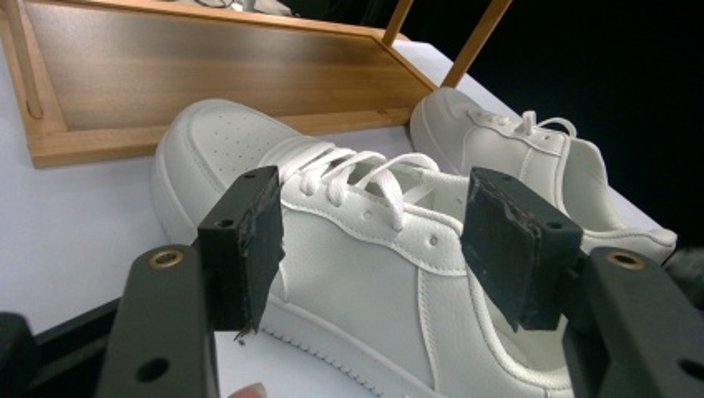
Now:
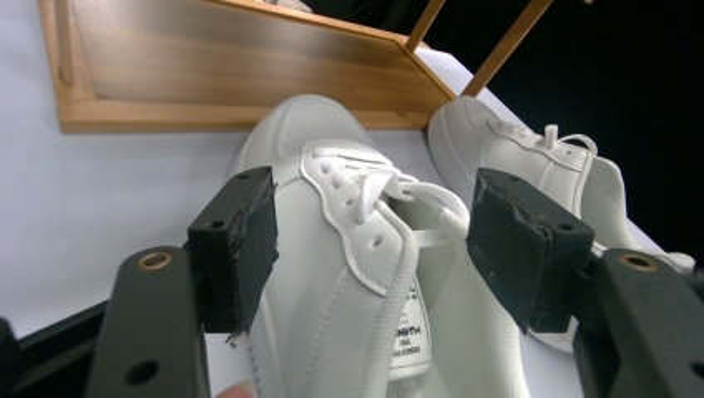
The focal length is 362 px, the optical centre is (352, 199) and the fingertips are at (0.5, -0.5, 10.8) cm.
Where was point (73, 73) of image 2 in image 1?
[42, 107]
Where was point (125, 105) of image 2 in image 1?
[98, 133]
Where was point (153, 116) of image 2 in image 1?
[129, 142]
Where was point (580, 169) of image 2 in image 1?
[559, 154]
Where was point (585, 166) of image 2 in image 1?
[563, 150]
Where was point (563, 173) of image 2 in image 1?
[543, 159]
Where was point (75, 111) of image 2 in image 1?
[47, 145]
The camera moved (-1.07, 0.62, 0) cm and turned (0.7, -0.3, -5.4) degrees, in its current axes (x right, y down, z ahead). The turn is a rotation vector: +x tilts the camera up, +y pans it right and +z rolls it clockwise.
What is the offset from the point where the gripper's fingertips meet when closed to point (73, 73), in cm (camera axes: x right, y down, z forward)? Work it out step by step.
In image 1: (42, 107)
Lens distortion: small
Without the rotation = (42, 107) rotated by (-0.7, 0.3, 5.4) degrees = (56, 84)
Parallax in x = 56 - 73 = -17 px
Pixels from centre = 56 - 352 = -296 px
Depth = (focal length × move right - pixels from centre × move ahead) / parallax = (362 × (-1.07) - (-296) × 0) / (-17) = (-387.34 - 0) / (-17) = -387.34 / (-17) = 22.8 cm
Right of the camera ≈ -17.8 cm
Down from the camera ≈ -8.0 cm
Offset = (right, down, depth) - fingertips = (-17.8, -8.0, 22.8) - (0.5, -0.5, 10.8) = (-18.3, -7.5, 12.0) cm
Between the fingers? no
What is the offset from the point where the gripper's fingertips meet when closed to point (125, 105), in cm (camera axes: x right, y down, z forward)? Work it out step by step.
In image 1: (98, 133)
Lens distortion: small
Without the rotation = (98, 133) rotated by (-0.7, 0.3, 5.4) degrees = (109, 114)
Parallax in x = 109 - 125 = -16 px
Pixels from centre = 109 - 352 = -243 px
Depth = (focal length × move right - pixels from centre × move ahead) / parallax = (362 × (-1.07) - (-243) × 0) / (-16) = (-387.34 - 0) / (-16) = -387.34 / (-16) = 24.2 cm
Right of the camera ≈ -15.3 cm
Down from the camera ≈ -6.4 cm
Offset = (right, down, depth) - fingertips = (-15.3, -6.4, 24.2) - (0.5, -0.5, 10.8) = (-15.8, -5.9, 13.4) cm
Between the fingers? no
